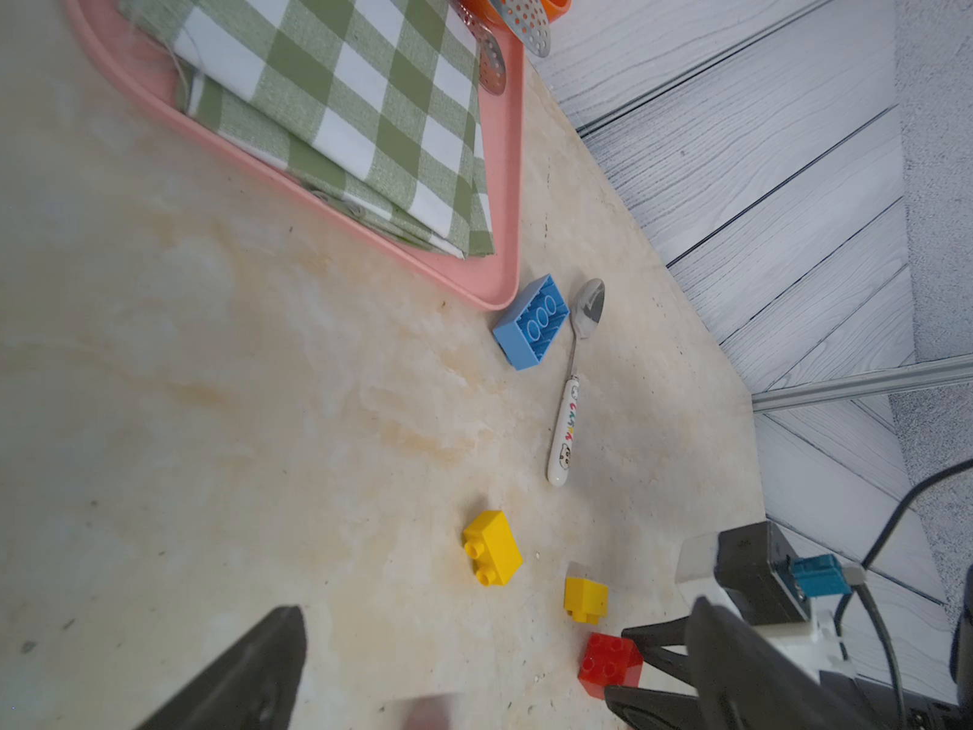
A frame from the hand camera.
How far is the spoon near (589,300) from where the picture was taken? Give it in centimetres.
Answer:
35.6 cm.
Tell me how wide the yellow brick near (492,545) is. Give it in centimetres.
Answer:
2.5 cm.
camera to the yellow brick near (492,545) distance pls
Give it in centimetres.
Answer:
21.8 cm.
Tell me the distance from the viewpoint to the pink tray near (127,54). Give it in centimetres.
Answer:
14.5 cm.
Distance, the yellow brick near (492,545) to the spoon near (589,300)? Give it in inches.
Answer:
8.7 in.
